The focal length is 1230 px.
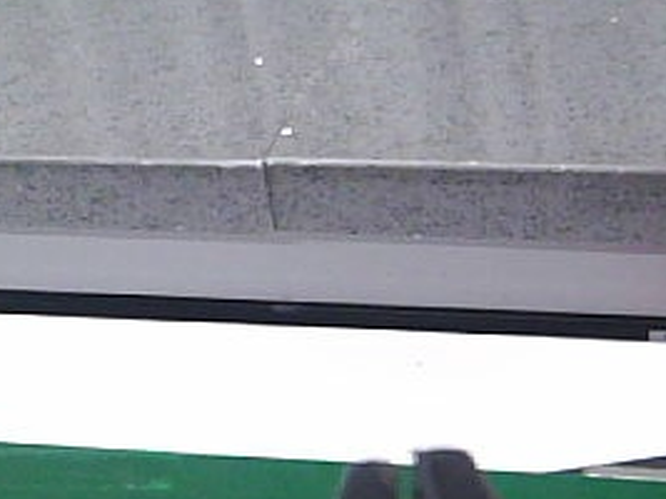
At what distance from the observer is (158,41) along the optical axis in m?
0.685

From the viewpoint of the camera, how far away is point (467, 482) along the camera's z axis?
0.352 feet

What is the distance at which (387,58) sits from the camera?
24.92 inches

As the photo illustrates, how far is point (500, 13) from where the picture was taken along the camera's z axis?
0.670 metres

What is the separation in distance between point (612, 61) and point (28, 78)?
30.5 cm

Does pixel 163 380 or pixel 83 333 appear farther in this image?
pixel 83 333

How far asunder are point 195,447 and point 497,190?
6.80 inches

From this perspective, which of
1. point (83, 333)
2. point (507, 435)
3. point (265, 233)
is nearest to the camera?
point (507, 435)

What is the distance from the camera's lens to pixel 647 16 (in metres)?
0.647

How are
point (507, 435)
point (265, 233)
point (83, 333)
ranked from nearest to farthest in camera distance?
1. point (507, 435)
2. point (265, 233)
3. point (83, 333)

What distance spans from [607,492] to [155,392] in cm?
25.1

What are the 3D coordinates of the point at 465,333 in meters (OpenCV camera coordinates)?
(0.064, 0.040, 0.588)

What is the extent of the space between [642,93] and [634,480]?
9.15 inches

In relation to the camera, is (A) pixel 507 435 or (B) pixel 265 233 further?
(B) pixel 265 233

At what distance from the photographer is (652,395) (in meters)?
0.535

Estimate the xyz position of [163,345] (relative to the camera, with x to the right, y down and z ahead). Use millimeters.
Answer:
(-83, 47, 608)

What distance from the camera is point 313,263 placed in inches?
23.26

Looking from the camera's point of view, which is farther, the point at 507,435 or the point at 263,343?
the point at 263,343

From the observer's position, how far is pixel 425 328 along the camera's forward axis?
0.597 metres

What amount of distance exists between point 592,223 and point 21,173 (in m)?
0.266

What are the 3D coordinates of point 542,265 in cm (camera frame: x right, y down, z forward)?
(9.7, 0.8, 56.2)

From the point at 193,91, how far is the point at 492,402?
21.9 centimetres

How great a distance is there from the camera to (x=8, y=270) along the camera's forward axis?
641 mm
